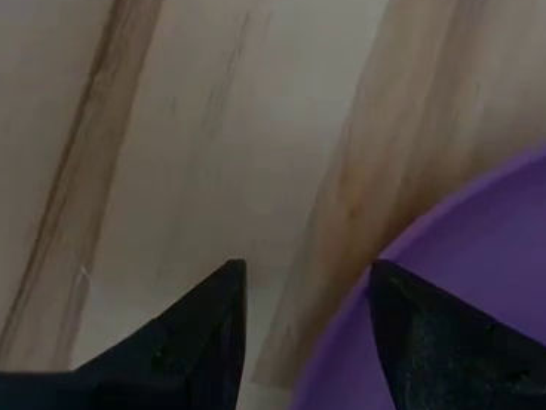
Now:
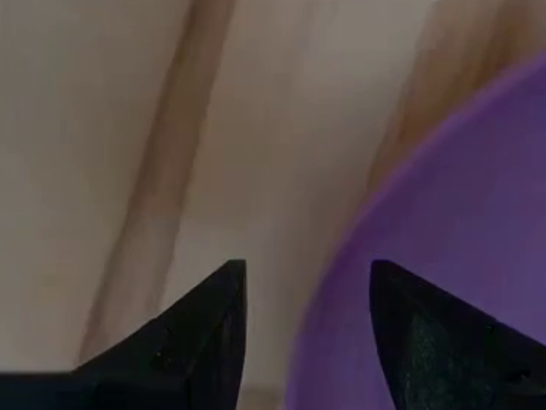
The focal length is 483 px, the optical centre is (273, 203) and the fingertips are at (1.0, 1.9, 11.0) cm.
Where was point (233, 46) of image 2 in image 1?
[150, 88]
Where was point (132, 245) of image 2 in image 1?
[34, 300]
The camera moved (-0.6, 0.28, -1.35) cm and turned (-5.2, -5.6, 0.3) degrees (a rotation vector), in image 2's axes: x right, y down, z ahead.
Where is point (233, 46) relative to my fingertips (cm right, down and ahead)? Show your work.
Same point in image 1: (150, 88)
Lens distortion: small
Without the rotation = (150, 88) rotated by (5.2, 5.6, -0.3) degrees = (196, 44)
Disparity in x = 196 - 233 = -37 px
Pixels from centre = 196 - 273 = -77 px
Depth = (focal length × move right - pixels from centre × move ahead) / disparity = (483 × (-0.6) - (-77) × (-1.35)) / (-37) = (-289.8 - 103.95) / (-37) = -393.75 / (-37) = 10.6 cm
Right of the camera = (x - centre x) × depth / focal length = (233 - 273) × 10.6 / 483 = -0.9 cm
Down from the camera = (y - centre y) × depth / focal length = (46 - 203) × 10.6 / 483 = -3.4 cm
From the fingertips = (right, down, depth) - fingertips = (-0.9, -3.4, 10.6) - (1.0, 1.9, 11.0) = (-1.9, -5.3, -0.4) cm
Would the fingertips close on that exact spot? no
